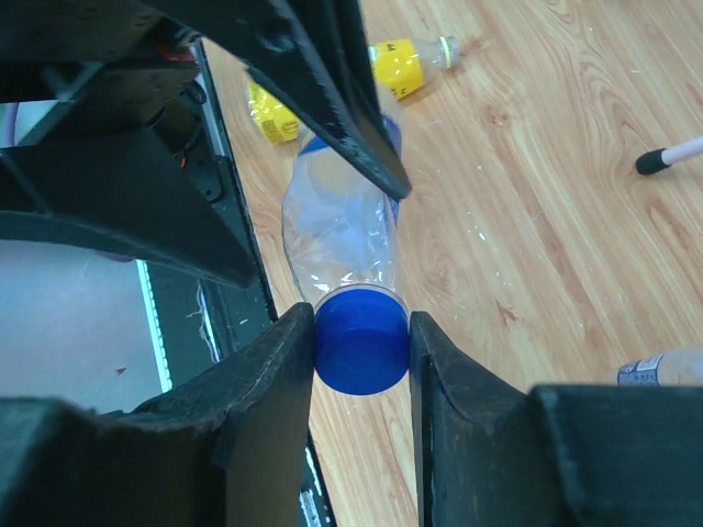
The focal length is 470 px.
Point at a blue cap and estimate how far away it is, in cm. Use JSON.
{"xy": [360, 321], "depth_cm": 13.4}
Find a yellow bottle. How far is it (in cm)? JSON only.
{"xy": [410, 60], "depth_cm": 45.8}
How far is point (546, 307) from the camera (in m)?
0.411
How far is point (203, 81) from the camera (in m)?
0.561
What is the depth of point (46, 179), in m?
0.144
